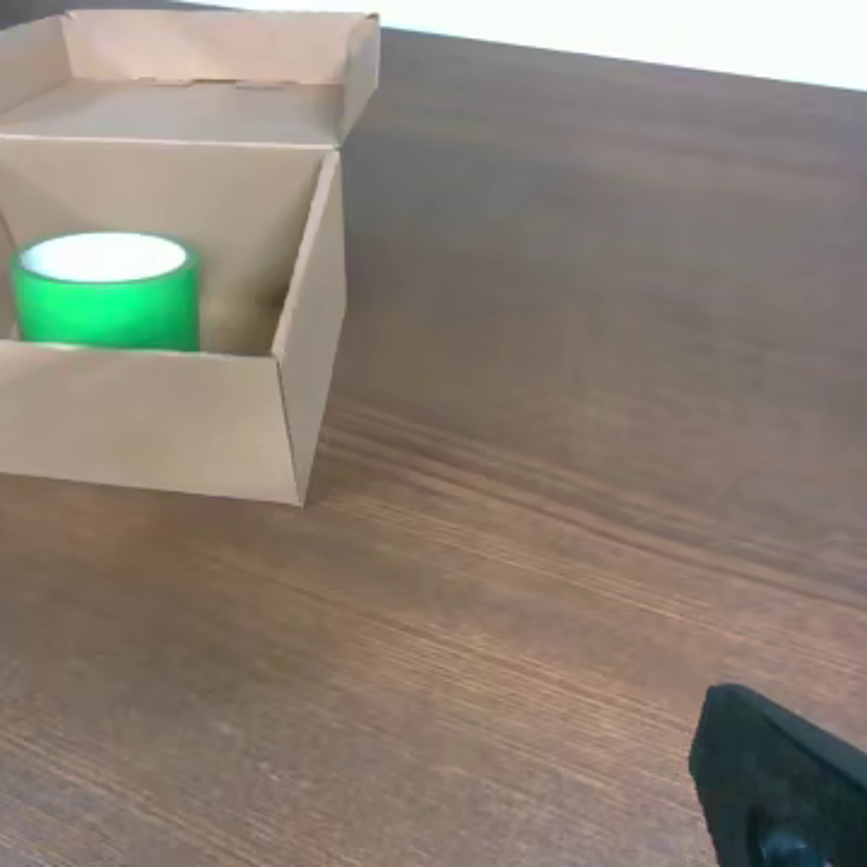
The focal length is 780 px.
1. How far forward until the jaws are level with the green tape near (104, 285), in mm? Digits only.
262
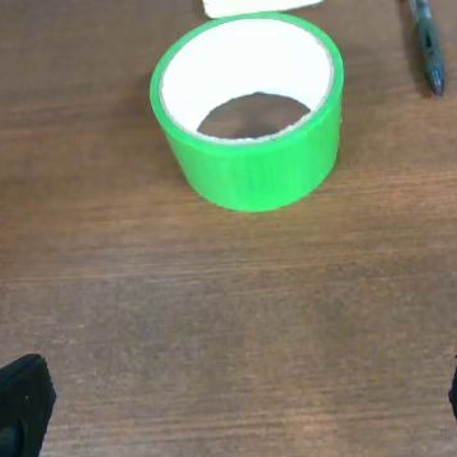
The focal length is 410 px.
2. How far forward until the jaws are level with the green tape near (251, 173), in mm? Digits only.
103
